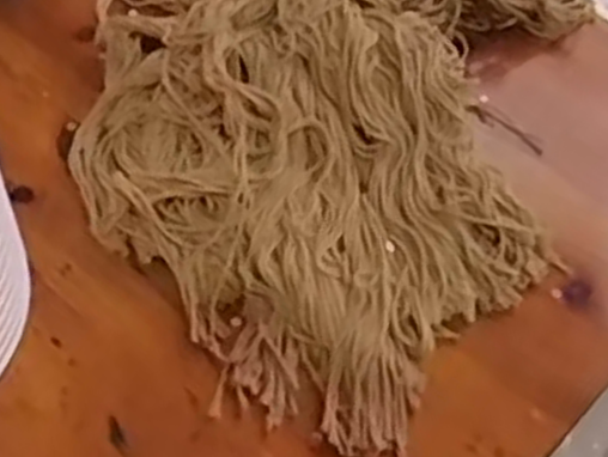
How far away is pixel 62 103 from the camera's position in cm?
51.4

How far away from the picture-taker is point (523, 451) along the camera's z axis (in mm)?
408

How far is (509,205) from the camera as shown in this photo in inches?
17.82

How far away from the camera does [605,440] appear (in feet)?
3.81

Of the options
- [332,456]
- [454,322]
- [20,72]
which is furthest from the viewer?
[20,72]

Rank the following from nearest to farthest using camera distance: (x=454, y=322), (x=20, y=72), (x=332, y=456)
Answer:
(x=332, y=456) → (x=454, y=322) → (x=20, y=72)

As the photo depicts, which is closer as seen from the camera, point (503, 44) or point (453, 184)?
point (453, 184)

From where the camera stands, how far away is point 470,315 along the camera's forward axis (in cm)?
43.7

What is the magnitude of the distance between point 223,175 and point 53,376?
11.7 cm

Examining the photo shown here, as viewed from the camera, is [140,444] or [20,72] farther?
[20,72]

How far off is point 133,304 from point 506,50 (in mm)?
277

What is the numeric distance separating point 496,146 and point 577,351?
0.441ft

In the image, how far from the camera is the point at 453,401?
16.41 inches

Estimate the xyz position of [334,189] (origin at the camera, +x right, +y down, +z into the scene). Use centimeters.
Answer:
(1.5, -1.9, 46.1)

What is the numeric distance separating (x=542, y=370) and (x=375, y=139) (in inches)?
5.23

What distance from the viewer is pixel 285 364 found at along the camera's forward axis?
16.48 inches

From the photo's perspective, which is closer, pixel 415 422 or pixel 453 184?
pixel 415 422

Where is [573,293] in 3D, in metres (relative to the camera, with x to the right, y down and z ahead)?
(0.128, 0.031, 0.456)

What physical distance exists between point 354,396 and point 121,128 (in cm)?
18.3

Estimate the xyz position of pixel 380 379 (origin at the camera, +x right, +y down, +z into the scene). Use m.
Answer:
(0.032, 0.064, 0.412)

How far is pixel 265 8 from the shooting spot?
0.52 metres

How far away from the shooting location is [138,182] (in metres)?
0.45

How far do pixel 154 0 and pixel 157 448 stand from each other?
284 millimetres
